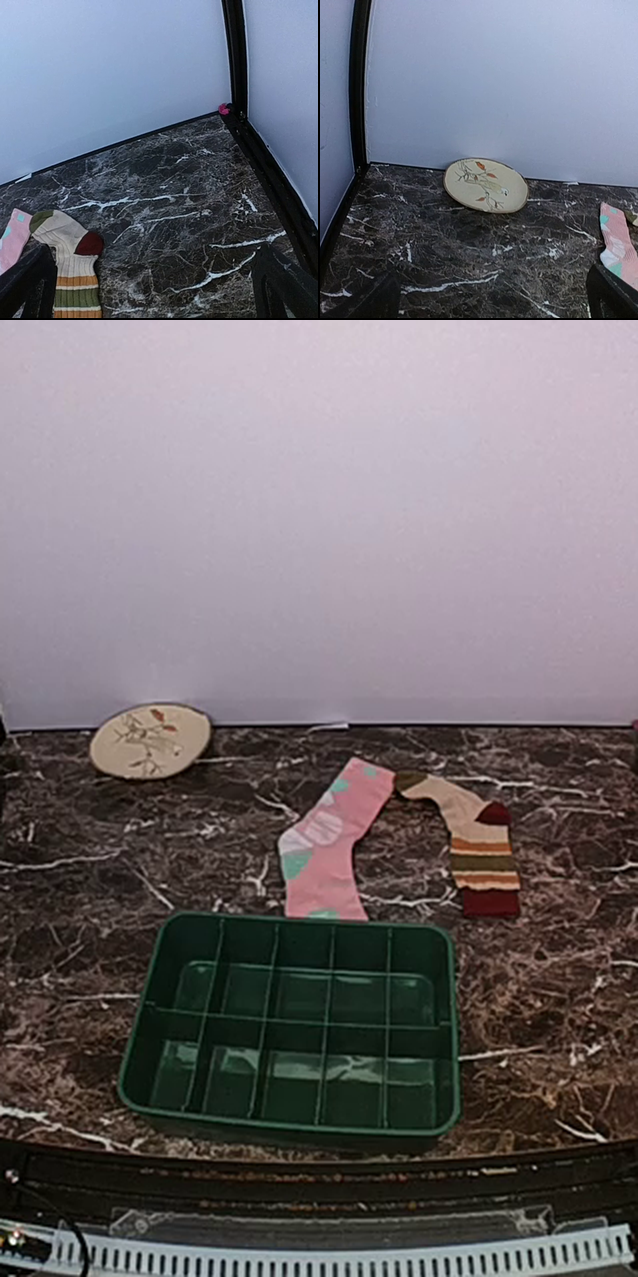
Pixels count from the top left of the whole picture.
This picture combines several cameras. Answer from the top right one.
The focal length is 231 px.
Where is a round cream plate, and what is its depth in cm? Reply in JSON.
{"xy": [486, 184], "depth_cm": 53.7}
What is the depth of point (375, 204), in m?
0.418
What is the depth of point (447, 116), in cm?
52.0
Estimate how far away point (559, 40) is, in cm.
45.6
